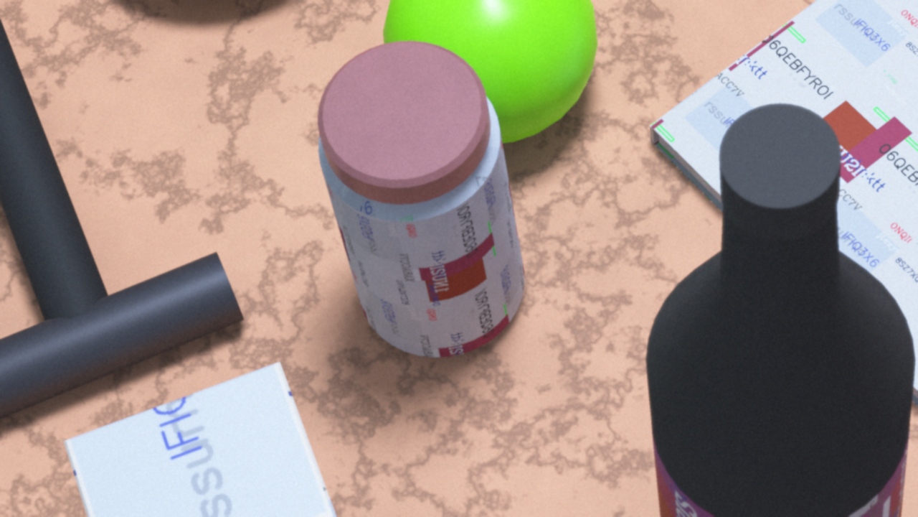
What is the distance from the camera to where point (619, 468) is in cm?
97.7

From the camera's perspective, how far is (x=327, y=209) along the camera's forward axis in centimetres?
103.9

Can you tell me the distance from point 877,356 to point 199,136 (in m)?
0.377

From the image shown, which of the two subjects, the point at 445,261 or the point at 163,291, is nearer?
the point at 445,261

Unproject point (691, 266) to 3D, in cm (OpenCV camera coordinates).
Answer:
(8.5, 0.3, 101.2)

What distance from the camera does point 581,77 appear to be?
3.312ft

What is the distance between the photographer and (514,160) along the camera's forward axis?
1.041m

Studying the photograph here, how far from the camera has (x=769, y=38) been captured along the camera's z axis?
40.95 inches

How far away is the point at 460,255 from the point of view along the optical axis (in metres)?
0.938

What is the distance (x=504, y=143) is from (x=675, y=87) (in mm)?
68

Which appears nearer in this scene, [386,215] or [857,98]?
[386,215]

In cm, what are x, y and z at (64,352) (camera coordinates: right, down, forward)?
(-14.1, 3.4, 99.4)

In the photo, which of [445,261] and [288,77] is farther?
[288,77]

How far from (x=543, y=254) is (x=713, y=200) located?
6.6 centimetres

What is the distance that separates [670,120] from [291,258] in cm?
15.0

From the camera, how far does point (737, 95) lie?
40.54 inches

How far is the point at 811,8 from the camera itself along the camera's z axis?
1.044 meters
